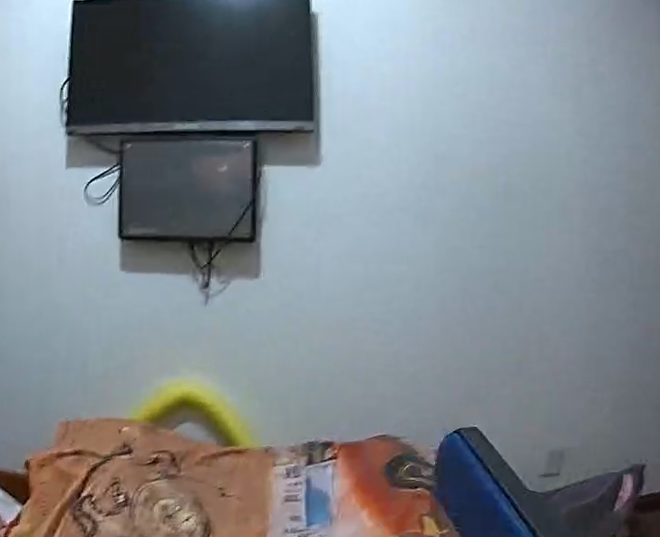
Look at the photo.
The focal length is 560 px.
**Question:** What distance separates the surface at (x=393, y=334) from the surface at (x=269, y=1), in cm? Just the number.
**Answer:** 102.9

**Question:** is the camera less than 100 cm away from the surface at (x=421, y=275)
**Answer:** No.

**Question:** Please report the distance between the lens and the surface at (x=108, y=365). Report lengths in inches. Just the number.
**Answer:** 61.9

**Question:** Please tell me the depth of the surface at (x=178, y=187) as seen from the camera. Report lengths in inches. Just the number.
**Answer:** 58.8

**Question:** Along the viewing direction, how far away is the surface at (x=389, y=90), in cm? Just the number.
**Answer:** 160.7

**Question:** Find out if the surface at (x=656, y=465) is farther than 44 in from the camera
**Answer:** Yes.

